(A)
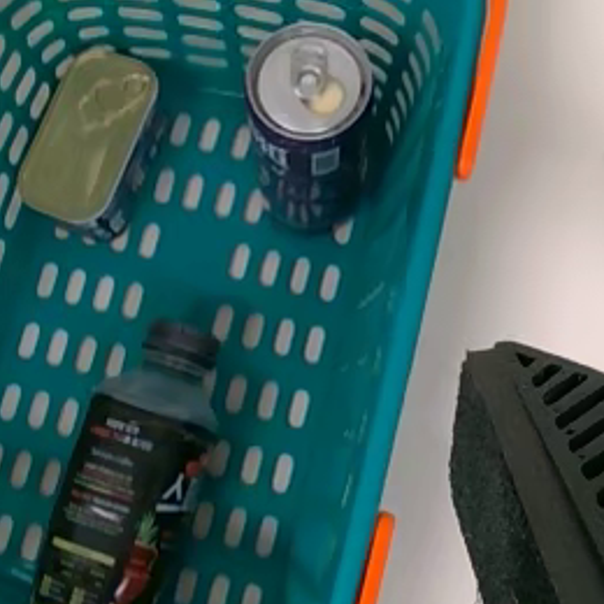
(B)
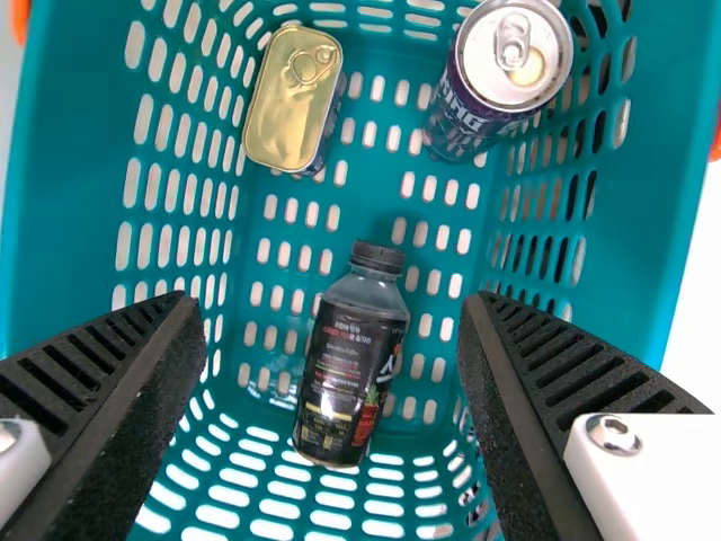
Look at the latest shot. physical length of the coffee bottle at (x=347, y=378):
16 cm
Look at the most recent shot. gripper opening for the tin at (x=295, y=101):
6 cm
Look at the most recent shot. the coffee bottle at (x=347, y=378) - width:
6 cm
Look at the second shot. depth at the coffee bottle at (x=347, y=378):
30 cm
